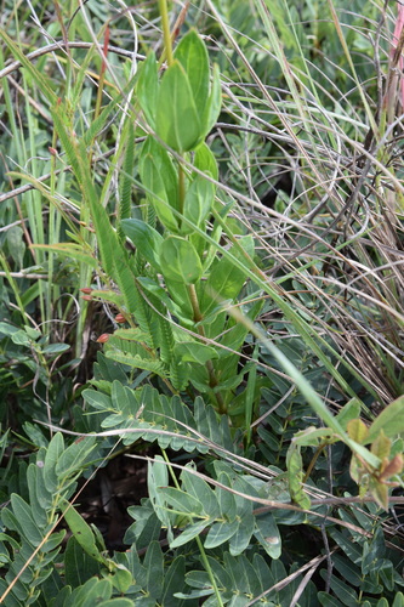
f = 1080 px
(1) In this picture, how far from the camera is the leaf pair at pixel (x=181, y=96)?
Solution: Its depth is about 51.4 cm.
(2) How about the leaf pair at pixel (x=181, y=96), does it exceed 3 cm across?
Solution: Yes.
(3) How long would the broad green leaf at pixel (x=159, y=181) be if I held it up to a ruler?
Solution: It comes to about 5.2 cm.
